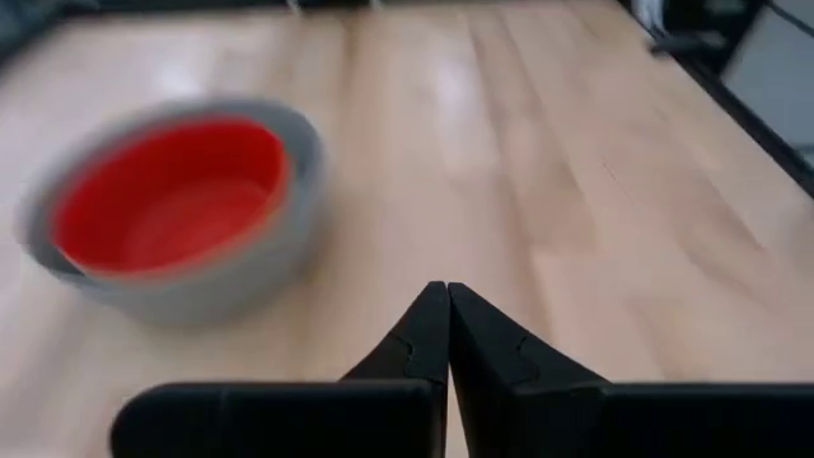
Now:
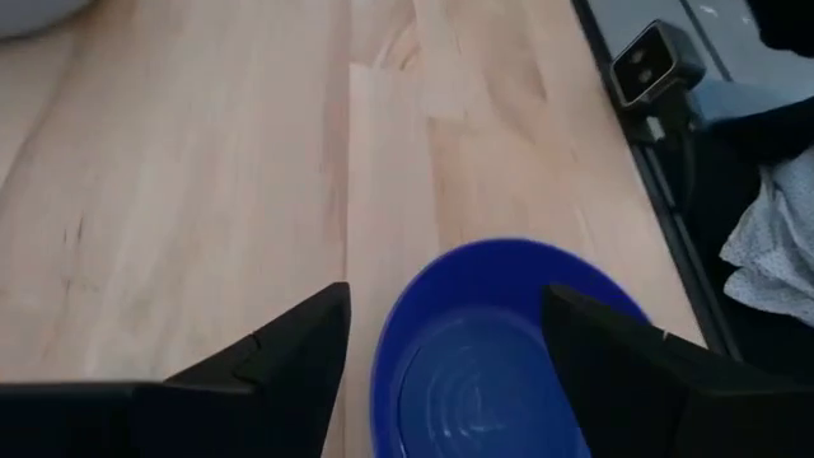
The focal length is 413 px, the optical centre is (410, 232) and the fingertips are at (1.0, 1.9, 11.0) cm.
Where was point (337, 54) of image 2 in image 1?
[514, 240]
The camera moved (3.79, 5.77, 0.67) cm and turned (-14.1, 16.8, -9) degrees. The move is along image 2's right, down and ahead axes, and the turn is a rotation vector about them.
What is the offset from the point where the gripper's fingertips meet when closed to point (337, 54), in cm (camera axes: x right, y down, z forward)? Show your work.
Match in image 1: (514, 240)
Lens distortion: small
Without the rotation = (514, 240) rotated by (14.1, -16.8, 9) degrees = (397, 144)
Disparity in y = 144 - 54 = 90 px
Pixels from centre = 144 - 232 = -88 px
Depth = (focal length × move down - pixels from centre × move ahead) / disparity = (413 × 5.77 - (-88) × 0.67) / 90 = (2383.01 - (-58.96)) / 90 = 2441.97 / 90 = 27.1 cm
Right of the camera = (x - centre x) × depth / focal length = (337 - 410) × 27.1 / 413 = -4.8 cm
Down from the camera = (y - centre y) × depth / focal length = (54 - 232) × 27.1 / 413 = -11.7 cm
From the fingertips = (right, down, depth) - fingertips = (-4.8, -11.7, 27.1) - (1.0, 1.9, 11.0) = (-5.8, -13.6, 16.1) cm
Would the fingertips close on that exact spot? no
